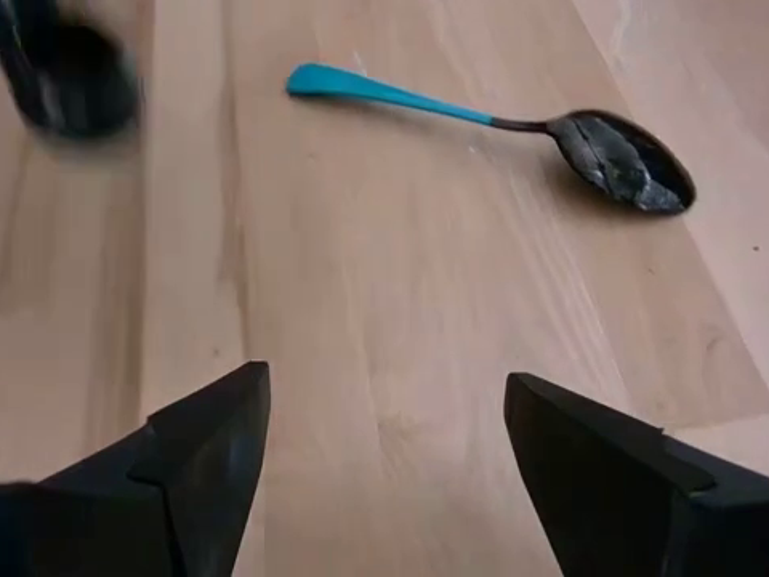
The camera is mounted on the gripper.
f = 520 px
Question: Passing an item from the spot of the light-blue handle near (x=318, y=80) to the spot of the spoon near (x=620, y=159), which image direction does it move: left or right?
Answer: right

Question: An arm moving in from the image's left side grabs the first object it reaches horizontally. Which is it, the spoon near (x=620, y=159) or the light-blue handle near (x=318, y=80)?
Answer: the light-blue handle

